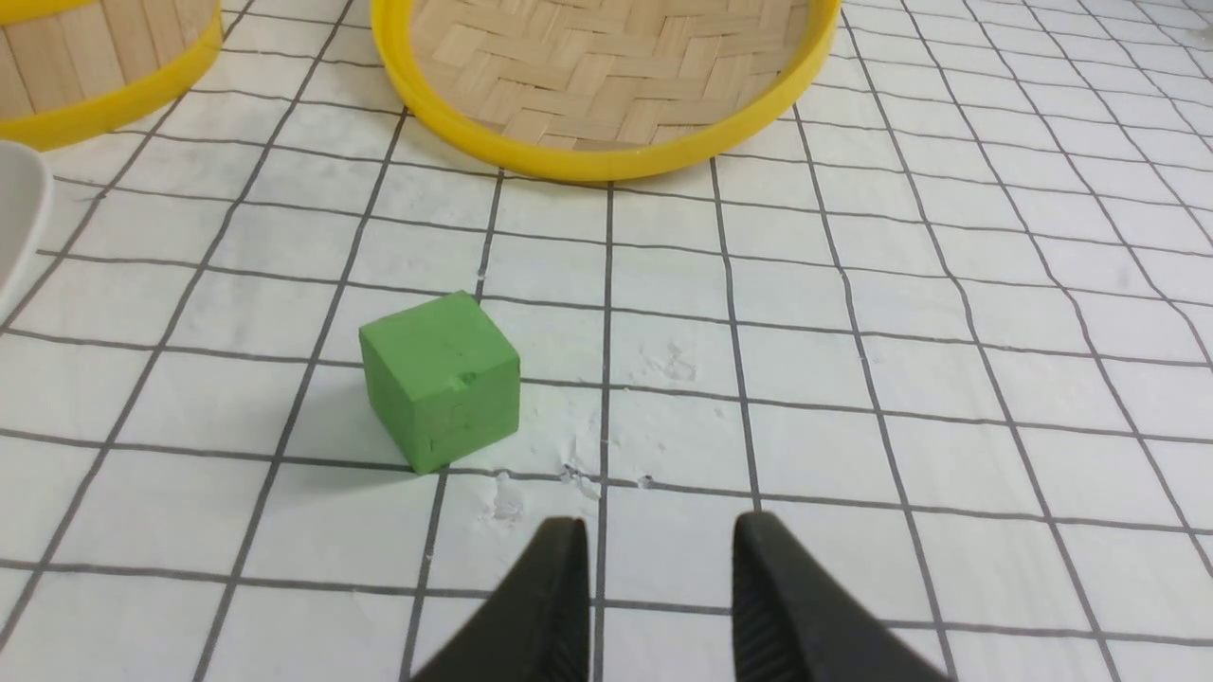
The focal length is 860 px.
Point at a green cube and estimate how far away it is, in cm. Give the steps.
Pixel: (440, 380)
Endpoints: (410, 308), (478, 450)
Span in pixels = √((478 - 410)² + (450 - 308)²) = 157 px
Physical span ≈ 4.7 cm
Depth = focal length · physical span / span in pixels = 860 · 4.7 / 157 = 25.7 cm
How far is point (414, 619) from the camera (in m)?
0.223
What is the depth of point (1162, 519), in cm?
27.9
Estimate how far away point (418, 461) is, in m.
0.250
